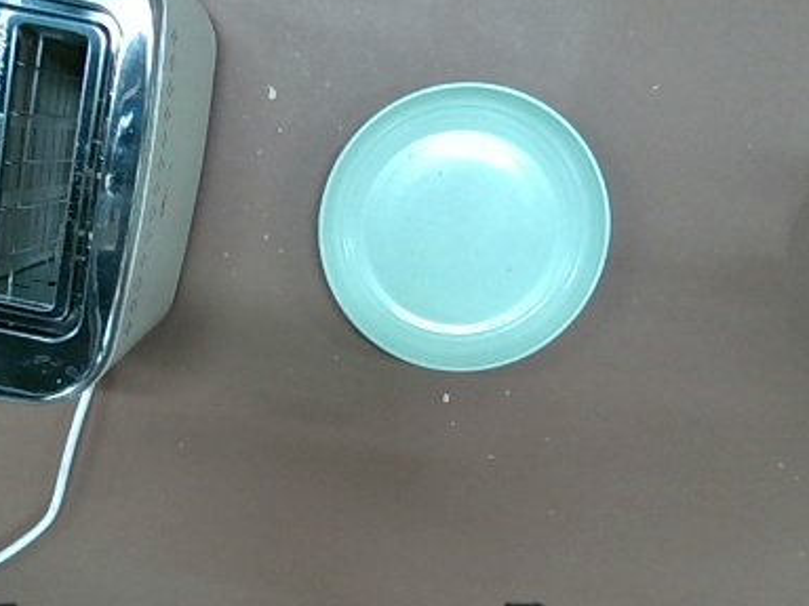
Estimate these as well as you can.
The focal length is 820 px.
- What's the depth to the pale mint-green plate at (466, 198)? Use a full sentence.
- From the lens, the pale mint-green plate at (466, 198) is about 56.9 centimeters away.
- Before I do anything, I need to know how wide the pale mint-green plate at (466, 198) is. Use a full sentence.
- The pale mint-green plate at (466, 198) has a width of 19.8 centimeters.
